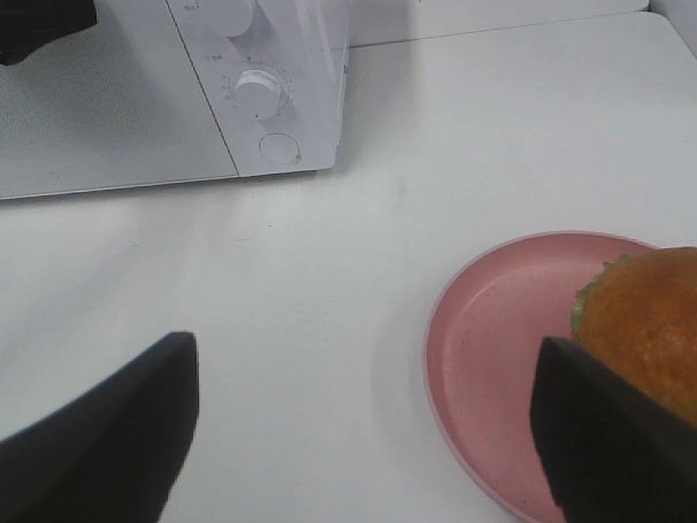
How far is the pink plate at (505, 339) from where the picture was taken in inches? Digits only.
15.3
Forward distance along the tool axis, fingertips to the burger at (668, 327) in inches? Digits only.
4.6
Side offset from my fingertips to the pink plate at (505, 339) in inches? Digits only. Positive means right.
+3.8
